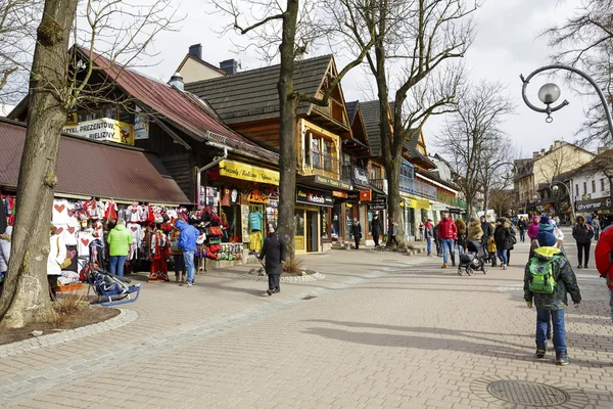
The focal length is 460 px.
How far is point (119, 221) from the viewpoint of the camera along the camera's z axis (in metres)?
10.6

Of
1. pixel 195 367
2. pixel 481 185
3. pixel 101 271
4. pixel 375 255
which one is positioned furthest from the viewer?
pixel 481 185

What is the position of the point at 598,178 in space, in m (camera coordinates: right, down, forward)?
(40.08, -3.58, 63.44)

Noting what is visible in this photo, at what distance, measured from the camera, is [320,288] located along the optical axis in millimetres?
10945

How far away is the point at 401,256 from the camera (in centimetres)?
2036

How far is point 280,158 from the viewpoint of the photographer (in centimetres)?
1306

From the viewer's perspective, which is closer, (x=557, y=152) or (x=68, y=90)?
(x=68, y=90)

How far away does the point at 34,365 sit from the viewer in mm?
5160

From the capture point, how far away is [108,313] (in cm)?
756

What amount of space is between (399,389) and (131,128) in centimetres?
1361

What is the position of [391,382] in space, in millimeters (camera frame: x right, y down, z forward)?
(802, 1676, 4340)

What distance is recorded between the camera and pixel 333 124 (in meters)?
22.6

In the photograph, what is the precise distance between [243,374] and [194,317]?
317cm

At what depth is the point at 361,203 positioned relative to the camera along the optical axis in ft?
96.3

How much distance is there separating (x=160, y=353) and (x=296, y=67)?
726 inches

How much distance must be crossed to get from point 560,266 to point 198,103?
1842 cm

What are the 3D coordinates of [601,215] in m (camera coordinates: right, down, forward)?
(24.20, 0.88, 37.91)

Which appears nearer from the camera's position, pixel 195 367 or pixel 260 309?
pixel 195 367

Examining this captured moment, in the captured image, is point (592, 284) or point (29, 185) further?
point (592, 284)

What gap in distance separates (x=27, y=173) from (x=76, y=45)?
309cm

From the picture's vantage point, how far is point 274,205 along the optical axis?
18.7 meters

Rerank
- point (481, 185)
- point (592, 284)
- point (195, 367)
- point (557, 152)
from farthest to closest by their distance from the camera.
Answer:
point (557, 152)
point (481, 185)
point (592, 284)
point (195, 367)

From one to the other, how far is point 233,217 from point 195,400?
12.7 m
